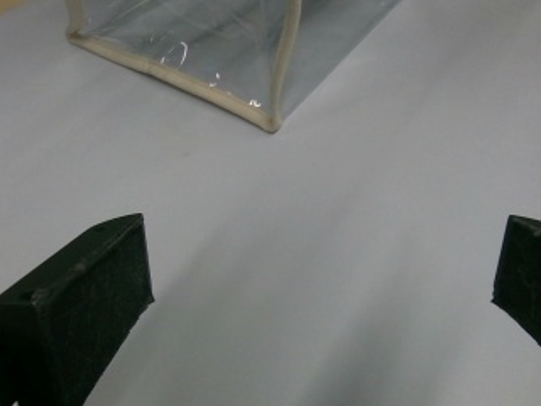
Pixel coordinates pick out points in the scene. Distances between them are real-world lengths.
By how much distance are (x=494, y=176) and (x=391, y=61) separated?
0.12 metres

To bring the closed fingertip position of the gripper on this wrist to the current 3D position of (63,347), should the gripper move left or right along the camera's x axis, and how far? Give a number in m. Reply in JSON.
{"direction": "left", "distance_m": 0.050}

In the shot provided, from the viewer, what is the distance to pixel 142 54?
11.62 inches

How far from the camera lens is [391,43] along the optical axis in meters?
0.30

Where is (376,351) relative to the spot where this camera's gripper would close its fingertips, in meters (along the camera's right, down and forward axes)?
(0.032, 0.059, 0.050)

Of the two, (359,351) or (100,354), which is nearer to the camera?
(100,354)

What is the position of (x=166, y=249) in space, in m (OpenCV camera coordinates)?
(-0.054, 0.025, 0.196)

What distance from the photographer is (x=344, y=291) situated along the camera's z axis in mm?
180

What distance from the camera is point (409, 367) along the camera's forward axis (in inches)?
6.23

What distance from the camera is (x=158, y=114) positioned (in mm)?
257

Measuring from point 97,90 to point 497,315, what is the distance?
0.29 m

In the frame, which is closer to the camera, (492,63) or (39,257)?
(39,257)

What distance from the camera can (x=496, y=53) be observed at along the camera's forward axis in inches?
11.32

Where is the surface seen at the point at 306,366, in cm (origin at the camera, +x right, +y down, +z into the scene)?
(1.6, 7.2, 16.0)

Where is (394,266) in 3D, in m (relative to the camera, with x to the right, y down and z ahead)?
(0.064, 0.033, 0.186)

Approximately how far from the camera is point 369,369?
0.16m

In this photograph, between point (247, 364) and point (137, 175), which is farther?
point (137, 175)

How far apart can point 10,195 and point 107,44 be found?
14.6cm

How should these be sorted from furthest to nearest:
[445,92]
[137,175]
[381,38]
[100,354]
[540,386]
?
[381,38] > [445,92] > [137,175] > [540,386] > [100,354]

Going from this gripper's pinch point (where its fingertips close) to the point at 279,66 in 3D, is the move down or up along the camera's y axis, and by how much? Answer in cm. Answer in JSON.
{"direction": "up", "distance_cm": 9.0}

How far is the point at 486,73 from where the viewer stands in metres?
0.27

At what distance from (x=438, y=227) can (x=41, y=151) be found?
24.7 centimetres

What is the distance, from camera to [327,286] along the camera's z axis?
0.18 meters

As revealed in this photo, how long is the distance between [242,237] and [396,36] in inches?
8.90

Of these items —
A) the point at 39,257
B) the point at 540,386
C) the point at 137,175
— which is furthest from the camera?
the point at 137,175

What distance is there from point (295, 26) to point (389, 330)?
0.17 meters

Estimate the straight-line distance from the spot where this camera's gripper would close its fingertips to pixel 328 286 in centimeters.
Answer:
7.8
